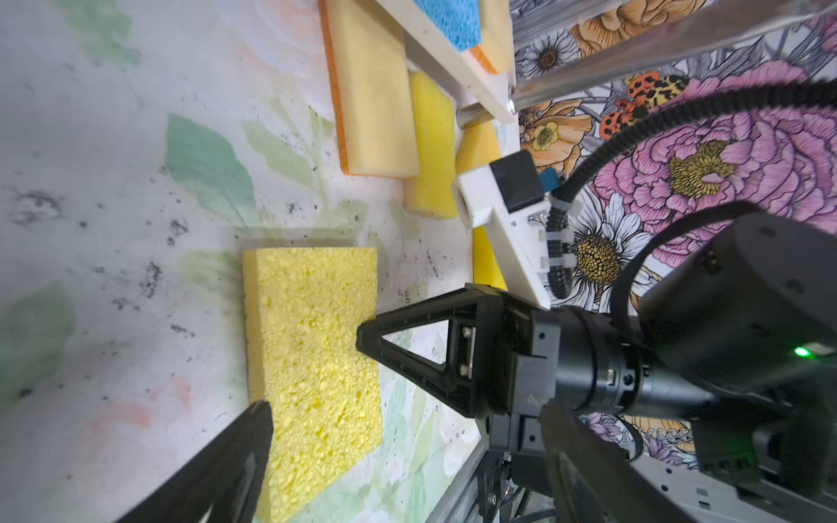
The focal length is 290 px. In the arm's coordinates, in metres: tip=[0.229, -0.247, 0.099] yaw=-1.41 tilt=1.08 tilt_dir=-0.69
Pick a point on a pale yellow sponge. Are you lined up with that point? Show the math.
Pale yellow sponge: pixel (309, 289)
Where the gripper would land, going straight down: (271, 384)
Error right in the picture ≈ 0.016 m
Error up in the picture ≈ 0.042 m
Picture right, in the arm's axes = (cos(yaw), sin(yaw)) = (cos(-1.41), sin(-1.41)) = (0.160, -0.987)
Picture up, in the arm's axes = (-sin(yaw), cos(yaw)) = (0.987, 0.160)
Move = error right × picture right + error up × picture up = 0.016 × (0.160, -0.987) + 0.042 × (0.987, 0.160) = (0.044, -0.009) m
Goal = tip + move = (0.229, -0.247) + (0.044, -0.009) = (0.273, -0.256) m
Distance to move = √(0.044² + (-0.009)²) = 0.045 m
Lined up (within 0.02 m)? 0.045 ≥ 0.02, so no
